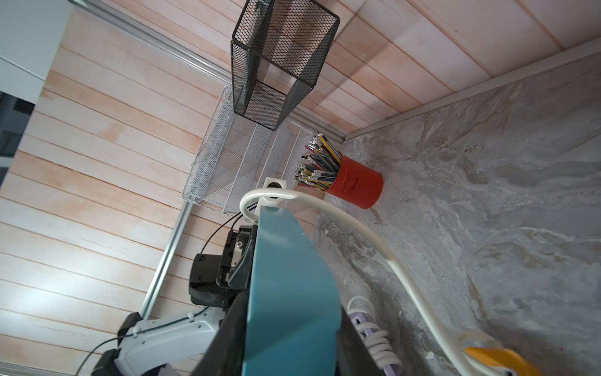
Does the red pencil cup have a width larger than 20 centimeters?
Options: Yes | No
No
